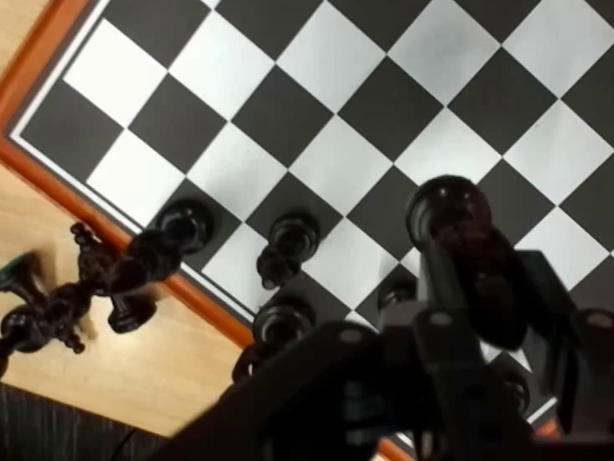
Give the depth of point column 353, row 38 relative to the camera. A rough figure will do. Answer: roughly 303mm
So how far away from us is the chessboard at pixel column 332, row 50 in this picture? A rough figure will do. Answer: roughly 306mm
Which is farther away in this picture, point column 59, row 419 or point column 326, row 238? Answer: point column 59, row 419
what depth is point column 547, row 222 at
A rough figure will do. Answer: roughly 312mm
Quick check: how far is the chessboard at pixel column 332, row 50 from point column 547, row 222? A rough figure will do. Answer: roughly 142mm
